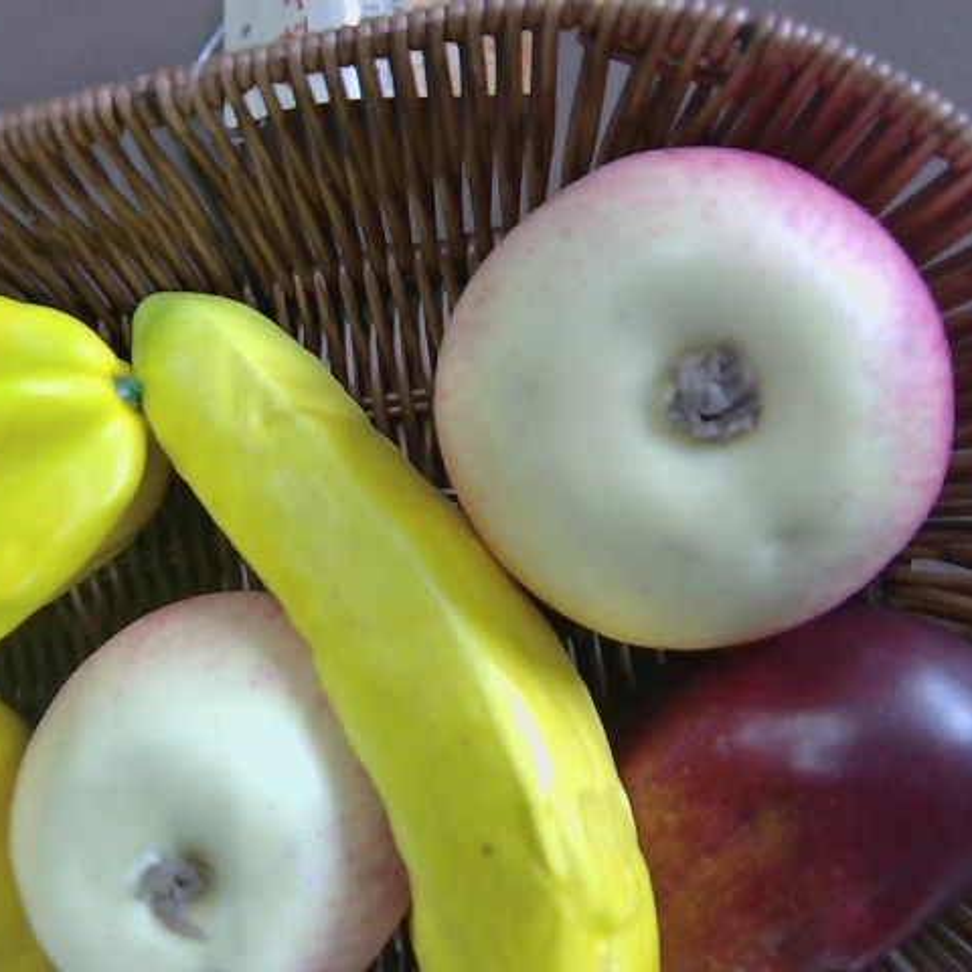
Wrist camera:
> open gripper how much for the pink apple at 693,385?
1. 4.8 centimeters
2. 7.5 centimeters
2.
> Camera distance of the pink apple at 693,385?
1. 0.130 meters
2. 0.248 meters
1.
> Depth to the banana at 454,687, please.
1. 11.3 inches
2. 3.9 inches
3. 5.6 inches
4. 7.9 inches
3.
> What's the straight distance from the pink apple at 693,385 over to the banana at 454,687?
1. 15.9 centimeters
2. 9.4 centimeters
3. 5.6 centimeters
3.
